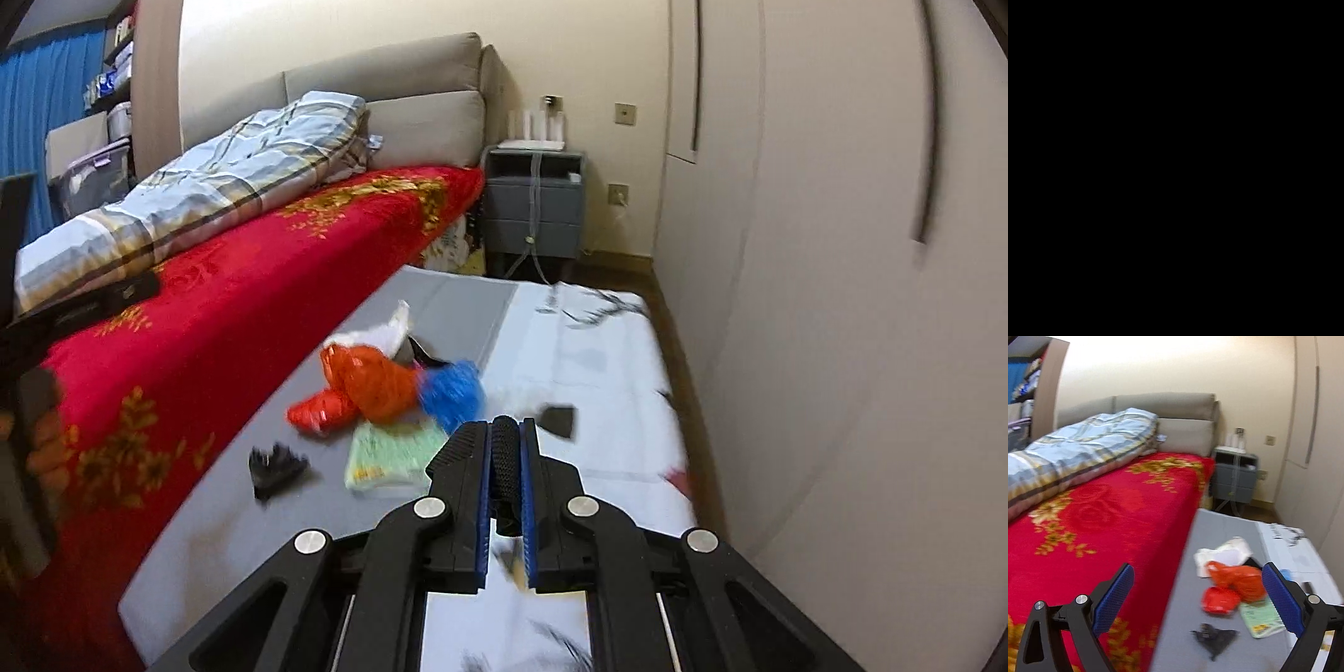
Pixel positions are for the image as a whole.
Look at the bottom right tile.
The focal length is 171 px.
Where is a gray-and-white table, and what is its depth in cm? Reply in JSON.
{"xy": [1221, 527], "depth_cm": 60.0}
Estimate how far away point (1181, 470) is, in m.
0.774
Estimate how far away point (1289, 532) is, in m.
0.620
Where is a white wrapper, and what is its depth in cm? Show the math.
Pixel: (1224, 554)
Opposite edges: (1196, 566), (1249, 547)
Apparent size = sqrt((1249 - 1196)^2 + (566 - 547)^2) = 56 px
Physical size: about 14.0 cm
Depth = focal length * physical size / apparent size = 171 * 14.0 / 56 = 42.8 cm
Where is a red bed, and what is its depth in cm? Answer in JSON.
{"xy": [1087, 524], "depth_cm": 28.3}
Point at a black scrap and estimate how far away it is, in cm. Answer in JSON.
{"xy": [1214, 636], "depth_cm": 24.0}
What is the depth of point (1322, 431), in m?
0.749
